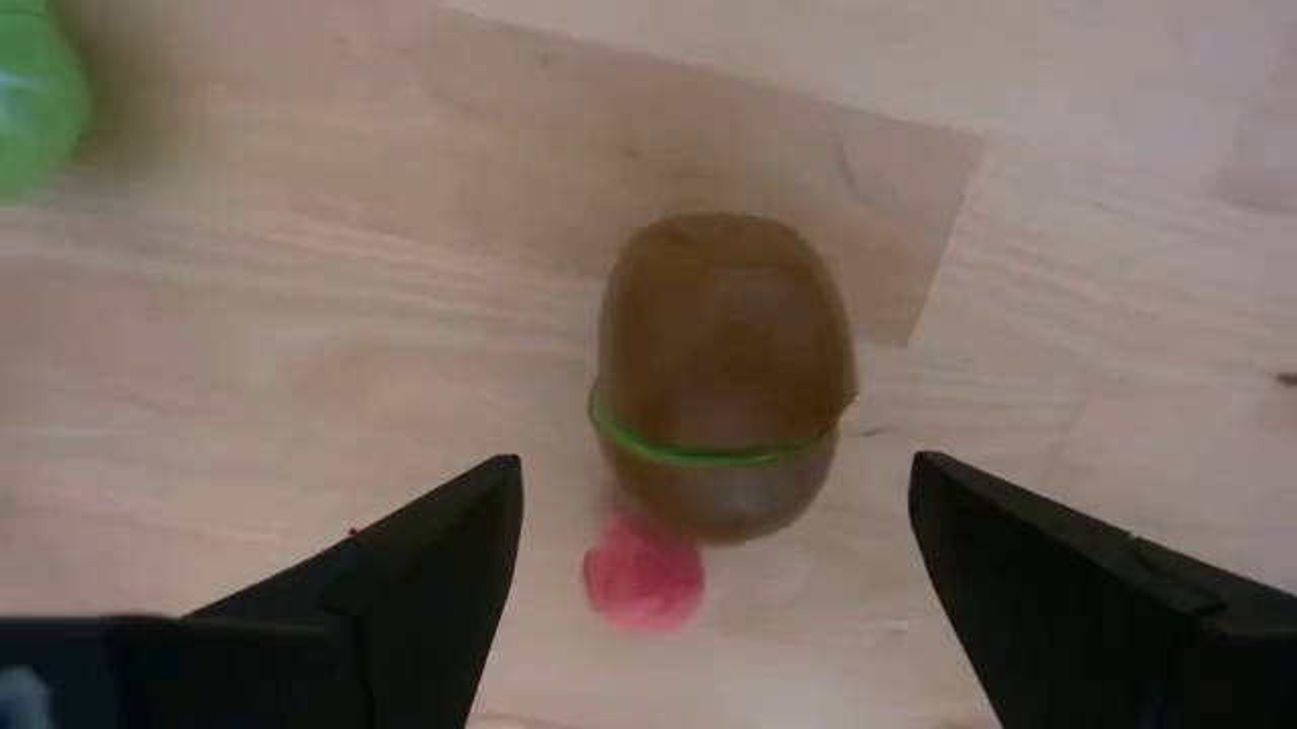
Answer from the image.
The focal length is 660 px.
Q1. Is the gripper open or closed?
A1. Open

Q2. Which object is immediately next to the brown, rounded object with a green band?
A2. A small pinkish-red object

Q3. How wide is the brown kiwi located at [718, 375] from the gripper's point of view in centimetres? Just the number.
A3. 4.7

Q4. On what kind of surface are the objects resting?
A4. A light wooden surface

